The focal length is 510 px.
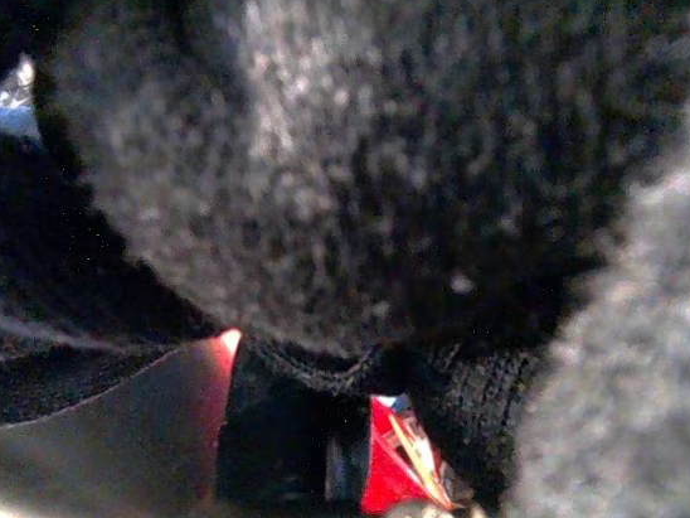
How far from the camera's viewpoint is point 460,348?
0.194ft

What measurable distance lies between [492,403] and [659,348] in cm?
1.8

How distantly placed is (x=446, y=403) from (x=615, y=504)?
0.066 ft

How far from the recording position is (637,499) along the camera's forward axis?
4.3cm

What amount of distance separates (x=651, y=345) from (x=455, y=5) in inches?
1.39

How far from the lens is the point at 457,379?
0.195ft

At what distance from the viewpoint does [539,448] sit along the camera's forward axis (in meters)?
0.048

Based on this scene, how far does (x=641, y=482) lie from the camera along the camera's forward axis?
4.3 centimetres

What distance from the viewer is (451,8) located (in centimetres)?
4.7

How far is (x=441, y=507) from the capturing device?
0.197 feet

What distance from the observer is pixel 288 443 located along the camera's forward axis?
0.070 m

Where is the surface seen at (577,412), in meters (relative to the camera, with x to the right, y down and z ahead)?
(0.021, 0.014, 0.047)

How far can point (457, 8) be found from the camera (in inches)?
1.83

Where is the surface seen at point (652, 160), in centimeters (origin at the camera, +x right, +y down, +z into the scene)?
(2.9, -0.9, 4.7)

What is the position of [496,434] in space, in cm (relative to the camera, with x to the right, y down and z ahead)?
(1.6, 1.9, 5.5)

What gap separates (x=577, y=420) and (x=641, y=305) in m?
0.012
